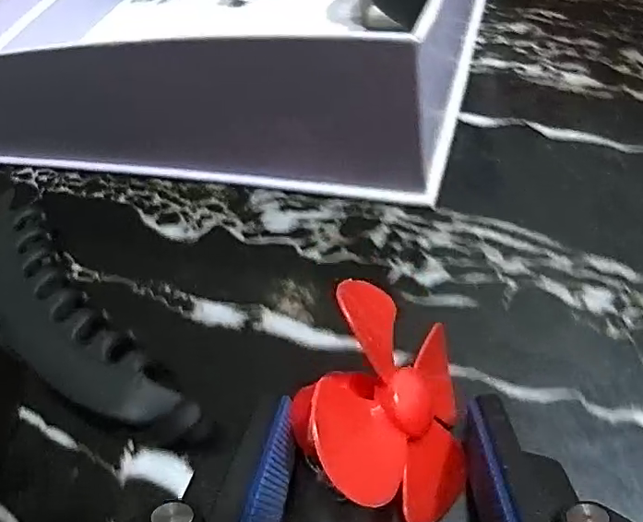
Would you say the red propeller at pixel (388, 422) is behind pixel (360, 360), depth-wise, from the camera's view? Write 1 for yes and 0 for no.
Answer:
0
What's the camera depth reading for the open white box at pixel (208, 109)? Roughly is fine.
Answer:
172 mm
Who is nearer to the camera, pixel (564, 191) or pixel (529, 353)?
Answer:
Pixel (529, 353)
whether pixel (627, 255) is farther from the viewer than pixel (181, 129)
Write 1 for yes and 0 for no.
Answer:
0
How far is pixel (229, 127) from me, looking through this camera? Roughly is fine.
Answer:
177 mm
